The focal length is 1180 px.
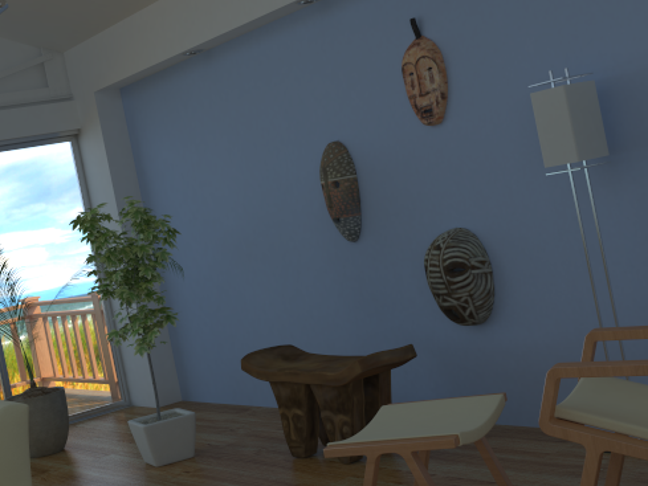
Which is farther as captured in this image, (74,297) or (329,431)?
(74,297)

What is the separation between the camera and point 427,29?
5.51m

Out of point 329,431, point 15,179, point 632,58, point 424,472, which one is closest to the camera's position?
point 424,472

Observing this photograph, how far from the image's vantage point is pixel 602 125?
472cm

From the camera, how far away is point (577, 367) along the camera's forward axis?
345 centimetres

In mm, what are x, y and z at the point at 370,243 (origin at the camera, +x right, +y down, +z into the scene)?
(234, -1, 6133)

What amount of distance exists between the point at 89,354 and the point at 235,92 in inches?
94.3

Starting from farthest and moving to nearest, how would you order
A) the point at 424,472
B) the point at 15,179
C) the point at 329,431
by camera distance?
the point at 15,179 → the point at 329,431 → the point at 424,472

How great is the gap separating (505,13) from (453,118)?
1.88ft

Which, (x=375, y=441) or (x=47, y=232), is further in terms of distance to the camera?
(x=47, y=232)

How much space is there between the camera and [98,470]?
6213 mm

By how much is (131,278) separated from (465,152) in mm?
1816

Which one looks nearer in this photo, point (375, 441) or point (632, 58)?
point (375, 441)

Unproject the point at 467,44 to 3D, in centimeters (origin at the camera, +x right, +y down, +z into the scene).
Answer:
(63, -89, 533)

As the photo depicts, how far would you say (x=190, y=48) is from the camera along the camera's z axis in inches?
267

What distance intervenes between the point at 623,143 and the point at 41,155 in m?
4.56

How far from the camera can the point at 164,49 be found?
7023 mm

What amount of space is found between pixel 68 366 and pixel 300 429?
296cm

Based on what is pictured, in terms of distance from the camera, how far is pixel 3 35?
7872mm

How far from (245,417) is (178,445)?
3.20 ft

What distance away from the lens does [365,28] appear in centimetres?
585

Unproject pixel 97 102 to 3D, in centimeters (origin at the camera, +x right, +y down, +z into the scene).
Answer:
(-154, -96, 789)

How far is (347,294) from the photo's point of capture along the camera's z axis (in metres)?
6.36
